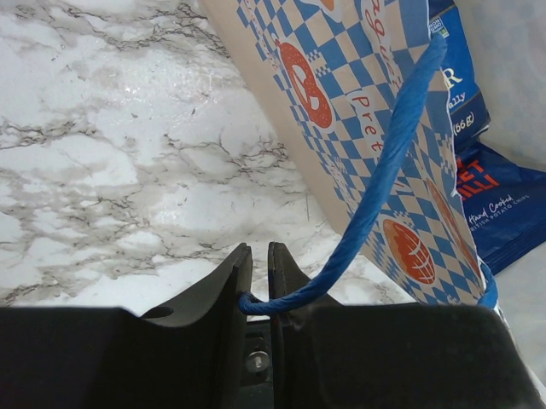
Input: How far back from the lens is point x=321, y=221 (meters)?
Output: 0.383 meters
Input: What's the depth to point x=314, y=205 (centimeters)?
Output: 37.6 centimeters
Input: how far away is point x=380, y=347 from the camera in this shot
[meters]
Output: 0.031 meters
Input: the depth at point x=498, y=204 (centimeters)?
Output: 24.0 centimeters
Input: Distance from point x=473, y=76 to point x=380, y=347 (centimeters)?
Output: 28.4 centimeters
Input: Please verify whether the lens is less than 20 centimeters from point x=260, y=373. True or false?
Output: False
